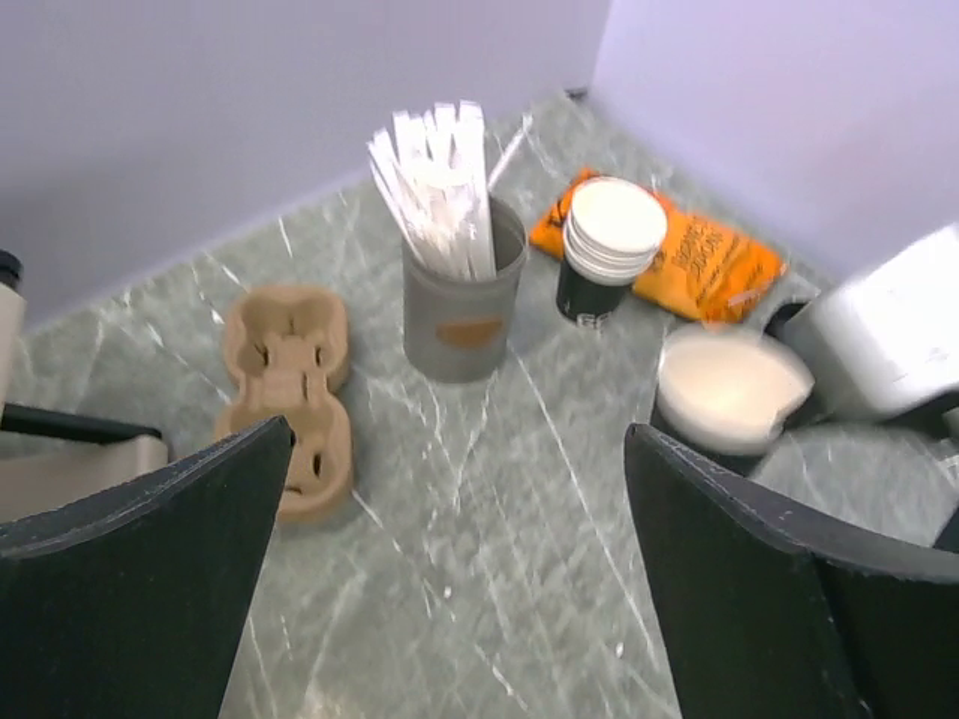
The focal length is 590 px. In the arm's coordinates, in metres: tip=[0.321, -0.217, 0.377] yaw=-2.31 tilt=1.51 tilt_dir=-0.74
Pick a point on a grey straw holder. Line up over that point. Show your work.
Grey straw holder: at (457, 321)
Where the gripper would land: (425, 668)
Gap right in the image: about 0.008 m
Gap up in the image: about 0.247 m
Image right, in the arm's axes = (cos(yaw), sin(yaw)) = (cos(-2.31), sin(-2.31)) = (-0.674, -0.739)
Image up, in the arm's axes = (-sin(yaw), cos(yaw)) = (0.739, -0.674)
Move = gap right * image right + gap up * image up = 0.008 * (-0.674, -0.739) + 0.247 * (0.739, -0.674) = (0.177, -0.172) m
Goal = tip + move = (0.321, -0.217) + (0.177, -0.172) = (0.498, -0.389) m
Length of the move = sqrt(0.177^2 + (-0.172)^2) = 0.247 m
Lined up before the move (within 0.02 m)? 0.247 >= 0.02, so no
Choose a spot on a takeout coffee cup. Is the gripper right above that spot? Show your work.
Takeout coffee cup: at (730, 382)
Where the gripper would land: (425, 668)
Gap right in the image: about 0.175 m
Gap up in the image: about 0.133 m
Image right, in the arm's axes = (cos(yaw), sin(yaw)) = (cos(-2.31), sin(-2.31)) = (-0.674, -0.739)
Image up, in the arm's axes = (-sin(yaw), cos(yaw)) = (0.739, -0.674)
Move = gap right * image right + gap up * image up = 0.175 * (-0.674, -0.739) + 0.133 * (0.739, -0.674) = (-0.020, -0.219) m
Goal = tip + move = (0.321, -0.217) + (-0.020, -0.219) = (0.301, -0.436) m
Length of the move = sqrt((-0.020)^2 + (-0.219)^2) = 0.220 m
Lined up (within 0.02 m)? 0.220 >= 0.02, so no
